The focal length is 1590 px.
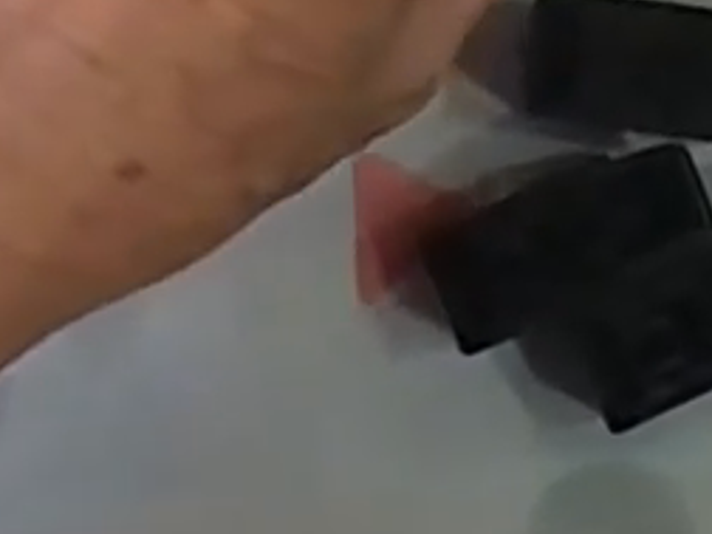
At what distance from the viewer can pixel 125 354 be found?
291 millimetres

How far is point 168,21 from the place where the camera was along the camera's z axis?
21.2 cm

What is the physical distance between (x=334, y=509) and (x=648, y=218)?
0.08 metres

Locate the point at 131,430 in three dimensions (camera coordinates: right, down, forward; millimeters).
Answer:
(-40, 29, 292)

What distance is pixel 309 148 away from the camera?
23.2cm

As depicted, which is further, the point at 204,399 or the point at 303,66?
the point at 204,399

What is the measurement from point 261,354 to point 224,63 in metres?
0.09

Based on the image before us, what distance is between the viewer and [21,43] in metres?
0.21

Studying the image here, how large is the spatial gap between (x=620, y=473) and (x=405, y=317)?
0.162 feet

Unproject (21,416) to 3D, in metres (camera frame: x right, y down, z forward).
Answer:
(-0.059, 0.027, 0.290)

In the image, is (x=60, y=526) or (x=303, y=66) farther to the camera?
(x=60, y=526)

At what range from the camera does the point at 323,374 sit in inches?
11.51

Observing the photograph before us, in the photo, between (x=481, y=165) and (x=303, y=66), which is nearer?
(x=303, y=66)

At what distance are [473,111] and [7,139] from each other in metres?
0.10

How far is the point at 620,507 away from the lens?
0.29m

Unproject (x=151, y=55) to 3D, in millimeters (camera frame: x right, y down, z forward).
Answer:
(-27, -28, 213)

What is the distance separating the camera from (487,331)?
278 mm

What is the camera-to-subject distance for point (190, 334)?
0.29m

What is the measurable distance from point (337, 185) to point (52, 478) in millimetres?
73

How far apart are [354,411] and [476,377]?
2.3 cm

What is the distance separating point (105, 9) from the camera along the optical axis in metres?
0.21
